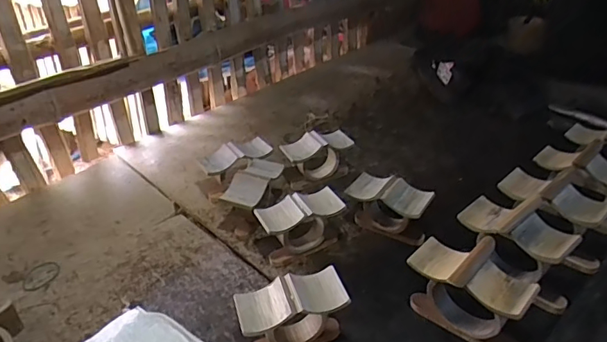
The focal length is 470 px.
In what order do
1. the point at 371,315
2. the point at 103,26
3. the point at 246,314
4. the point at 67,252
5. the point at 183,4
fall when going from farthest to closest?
the point at 183,4, the point at 103,26, the point at 67,252, the point at 371,315, the point at 246,314

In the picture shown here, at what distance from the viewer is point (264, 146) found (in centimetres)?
76.9

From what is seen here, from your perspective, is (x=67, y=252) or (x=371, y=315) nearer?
(x=371, y=315)

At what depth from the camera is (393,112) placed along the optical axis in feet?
3.230

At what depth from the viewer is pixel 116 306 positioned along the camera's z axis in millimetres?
587

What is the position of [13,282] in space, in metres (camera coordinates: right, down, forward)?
(-0.390, 0.150, 0.639)

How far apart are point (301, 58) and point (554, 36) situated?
0.600 meters

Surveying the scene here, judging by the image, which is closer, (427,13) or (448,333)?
(448,333)

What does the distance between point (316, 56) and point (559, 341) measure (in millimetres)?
909

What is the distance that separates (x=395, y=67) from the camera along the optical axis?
3.894ft

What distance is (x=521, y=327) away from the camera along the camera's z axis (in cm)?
52.2

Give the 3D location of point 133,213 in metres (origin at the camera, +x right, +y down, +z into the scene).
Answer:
(-0.269, 0.066, 0.750)

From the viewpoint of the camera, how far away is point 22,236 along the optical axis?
716 millimetres

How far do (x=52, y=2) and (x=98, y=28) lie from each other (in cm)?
8.2

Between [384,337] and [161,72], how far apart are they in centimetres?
61.5

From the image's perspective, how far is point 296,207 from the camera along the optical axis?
2.016 ft

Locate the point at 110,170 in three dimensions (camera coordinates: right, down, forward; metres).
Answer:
(-0.346, -0.002, 0.848)

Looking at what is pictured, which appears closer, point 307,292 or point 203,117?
point 307,292

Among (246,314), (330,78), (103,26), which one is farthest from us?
(330,78)

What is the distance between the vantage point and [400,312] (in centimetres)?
55.7

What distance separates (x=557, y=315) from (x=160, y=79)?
0.731 meters

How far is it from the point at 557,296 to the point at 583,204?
4.71 inches

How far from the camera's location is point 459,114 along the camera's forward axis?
0.985 metres
